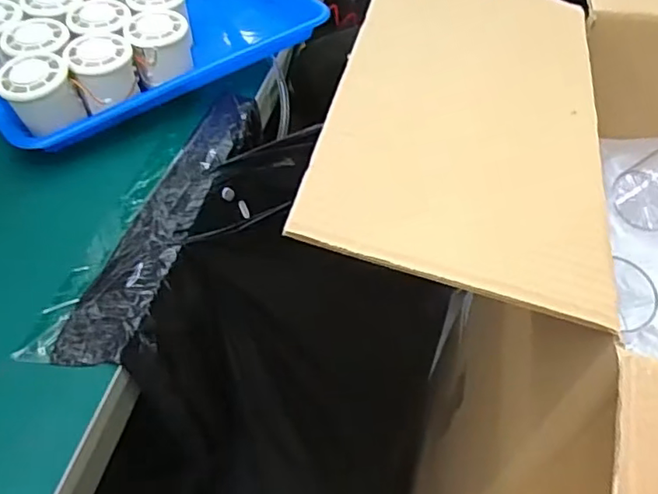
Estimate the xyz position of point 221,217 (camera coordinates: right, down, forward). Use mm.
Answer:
(-94, -26, 507)

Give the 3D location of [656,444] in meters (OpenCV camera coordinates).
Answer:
(0.145, 0.087, 0.251)

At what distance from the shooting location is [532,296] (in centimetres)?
28.7

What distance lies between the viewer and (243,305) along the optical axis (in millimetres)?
518

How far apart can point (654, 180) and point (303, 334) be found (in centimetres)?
34.9

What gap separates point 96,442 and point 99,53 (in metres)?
0.333

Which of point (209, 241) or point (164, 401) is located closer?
point (164, 401)

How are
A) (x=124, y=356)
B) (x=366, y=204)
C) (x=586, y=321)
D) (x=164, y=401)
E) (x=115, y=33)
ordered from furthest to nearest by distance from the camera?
(x=115, y=33) > (x=164, y=401) > (x=124, y=356) > (x=366, y=204) > (x=586, y=321)

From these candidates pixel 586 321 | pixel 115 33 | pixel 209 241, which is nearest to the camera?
pixel 586 321

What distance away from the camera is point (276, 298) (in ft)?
1.829

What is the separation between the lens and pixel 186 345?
17.33 inches

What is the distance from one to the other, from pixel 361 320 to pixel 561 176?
352 millimetres

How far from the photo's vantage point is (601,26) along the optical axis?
0.505m

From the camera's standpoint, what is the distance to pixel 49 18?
549 mm

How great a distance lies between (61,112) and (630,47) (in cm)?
50.6

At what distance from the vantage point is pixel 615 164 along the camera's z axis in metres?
0.552

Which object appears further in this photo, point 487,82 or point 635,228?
point 635,228

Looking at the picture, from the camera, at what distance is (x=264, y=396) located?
0.545m

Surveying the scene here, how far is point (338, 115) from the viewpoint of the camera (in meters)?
0.357

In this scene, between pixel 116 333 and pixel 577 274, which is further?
pixel 116 333

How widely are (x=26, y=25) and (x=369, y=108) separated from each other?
0.367 m

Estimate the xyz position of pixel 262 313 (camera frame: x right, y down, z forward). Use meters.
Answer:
(-0.062, 0.062, 0.541)

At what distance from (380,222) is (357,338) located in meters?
0.371
